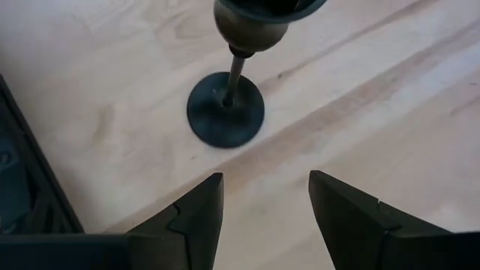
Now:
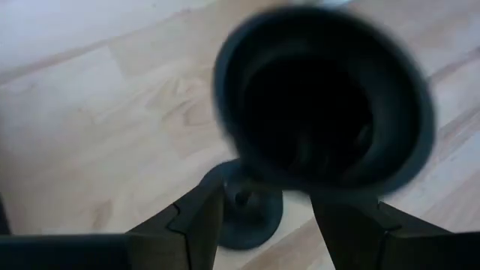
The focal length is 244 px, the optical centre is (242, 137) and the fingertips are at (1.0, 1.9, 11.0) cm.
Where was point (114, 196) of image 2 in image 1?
[115, 99]
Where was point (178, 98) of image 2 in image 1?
[169, 11]
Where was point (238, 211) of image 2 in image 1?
[224, 109]
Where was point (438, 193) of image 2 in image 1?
[396, 111]
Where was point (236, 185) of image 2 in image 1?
[223, 89]
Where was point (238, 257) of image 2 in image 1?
[222, 154]
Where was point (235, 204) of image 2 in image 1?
[222, 106]
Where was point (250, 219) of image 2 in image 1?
[234, 118]
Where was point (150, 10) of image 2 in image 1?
out of view
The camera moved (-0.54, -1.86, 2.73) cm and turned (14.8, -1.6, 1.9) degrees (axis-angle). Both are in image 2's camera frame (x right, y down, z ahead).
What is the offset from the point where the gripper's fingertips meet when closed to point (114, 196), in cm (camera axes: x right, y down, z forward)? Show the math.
Same point in image 1: (115, 99)
Lens distortion: small
Without the rotation = (115, 99) rotated by (-14.8, 1.6, -1.9) degrees = (124, 167)
Disparity in y = 167 - 196 = -29 px
Pixels from centre = 167 - 137 = 30 px
Depth = (focal length × move down - pixels from centre × move ahead) / disparity = (244 × (-1.86) - 30 × 2.73) / (-29) = (-453.84 - 81.9) / (-29) = -535.74 / (-29) = 18.5 cm
Right of the camera ≈ -9.8 cm
Down from the camera ≈ 4.6 cm
Offset = (right, down, depth) - fingertips = (-9.8, 4.6, 18.5) - (1.0, 1.9, 11.0) = (-10.8, 2.7, 7.5) cm
Between the fingers? no
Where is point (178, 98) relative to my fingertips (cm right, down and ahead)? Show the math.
Same point in image 1: (169, 11)
Lens distortion: small, but the shift is too small to rely on once the turn is undone
Depth ≈ 22.3 cm
Right of the camera = (x - centre x) × depth / focal length = (178 - 242) × 22.3 / 244 = -5.8 cm
Down from the camera = (y - centre y) × depth / focal length = (98 - 137) × 22.3 / 244 = -3.6 cm
Offset = (right, down, depth) - fingertips = (-5.8, -3.6, 22.3) - (1.0, 1.9, 11.0) = (-6.8, -5.5, 11.3) cm
Between the fingers? no
